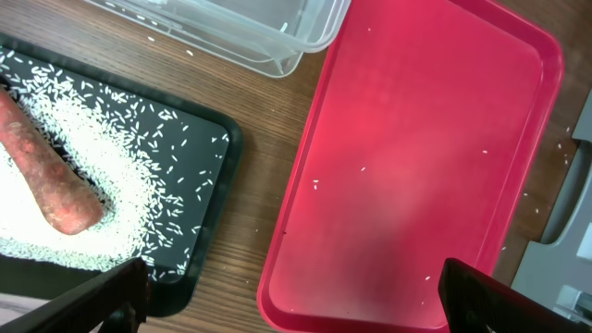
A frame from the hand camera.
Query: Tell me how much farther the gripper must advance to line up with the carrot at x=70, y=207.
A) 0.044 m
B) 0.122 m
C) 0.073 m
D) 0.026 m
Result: B
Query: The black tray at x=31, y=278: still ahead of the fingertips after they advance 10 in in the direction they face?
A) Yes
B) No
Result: B
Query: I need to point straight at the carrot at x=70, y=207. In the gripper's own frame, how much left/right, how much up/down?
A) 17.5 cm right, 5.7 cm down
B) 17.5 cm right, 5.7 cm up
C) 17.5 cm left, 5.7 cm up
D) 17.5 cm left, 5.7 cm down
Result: D
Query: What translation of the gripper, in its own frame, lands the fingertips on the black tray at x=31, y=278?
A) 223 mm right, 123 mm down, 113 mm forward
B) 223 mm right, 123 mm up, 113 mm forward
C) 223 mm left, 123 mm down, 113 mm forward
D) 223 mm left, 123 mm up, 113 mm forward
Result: C
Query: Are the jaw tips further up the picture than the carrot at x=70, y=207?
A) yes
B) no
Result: B
